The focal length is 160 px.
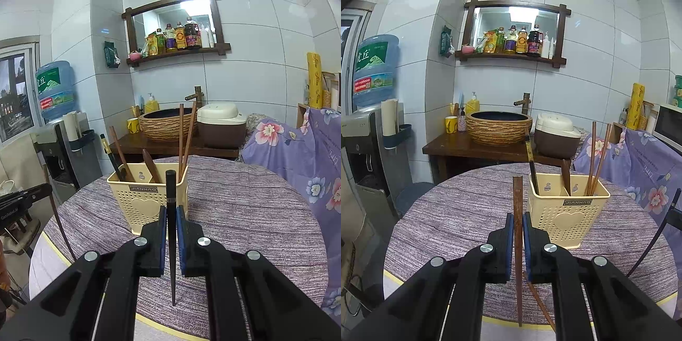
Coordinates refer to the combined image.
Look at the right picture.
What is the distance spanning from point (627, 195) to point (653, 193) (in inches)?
12.44

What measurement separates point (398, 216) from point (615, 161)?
1.222 meters

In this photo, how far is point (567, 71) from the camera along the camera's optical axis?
0.957 m

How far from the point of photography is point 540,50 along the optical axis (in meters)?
0.819

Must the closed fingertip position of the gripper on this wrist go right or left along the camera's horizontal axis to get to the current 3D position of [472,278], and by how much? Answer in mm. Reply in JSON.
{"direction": "left", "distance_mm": 22}

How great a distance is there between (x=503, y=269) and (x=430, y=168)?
983mm

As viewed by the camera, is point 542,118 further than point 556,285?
Yes

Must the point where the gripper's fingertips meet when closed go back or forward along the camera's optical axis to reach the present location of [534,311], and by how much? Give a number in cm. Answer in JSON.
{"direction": "forward", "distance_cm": 6.0}

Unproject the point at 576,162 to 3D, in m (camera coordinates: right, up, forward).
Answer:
(0.333, 0.041, 0.772)

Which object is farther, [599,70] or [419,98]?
[599,70]

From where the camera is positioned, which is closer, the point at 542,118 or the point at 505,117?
the point at 542,118

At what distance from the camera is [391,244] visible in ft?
0.868

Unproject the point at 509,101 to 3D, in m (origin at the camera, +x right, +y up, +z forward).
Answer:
(-0.018, 0.500, 1.094)

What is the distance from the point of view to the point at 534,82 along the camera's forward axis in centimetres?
101.9

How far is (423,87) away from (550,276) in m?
0.932

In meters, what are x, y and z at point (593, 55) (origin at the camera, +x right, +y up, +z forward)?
(0.600, 0.878, 0.864)

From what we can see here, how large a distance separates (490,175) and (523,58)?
85.7 centimetres

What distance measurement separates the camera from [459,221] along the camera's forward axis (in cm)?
36.2

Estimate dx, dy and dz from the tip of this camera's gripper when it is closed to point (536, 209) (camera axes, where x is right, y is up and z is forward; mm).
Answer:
(34, -22, 118)

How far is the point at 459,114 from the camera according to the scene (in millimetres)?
1065

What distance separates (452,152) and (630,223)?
2.702 ft

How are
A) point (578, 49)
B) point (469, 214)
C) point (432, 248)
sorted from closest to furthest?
point (432, 248) < point (469, 214) < point (578, 49)

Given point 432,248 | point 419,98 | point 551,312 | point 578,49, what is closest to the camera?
point 551,312

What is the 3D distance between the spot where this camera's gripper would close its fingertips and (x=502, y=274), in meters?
0.070

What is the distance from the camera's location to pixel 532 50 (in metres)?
0.806

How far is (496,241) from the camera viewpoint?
8.2cm

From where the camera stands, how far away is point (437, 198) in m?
0.429
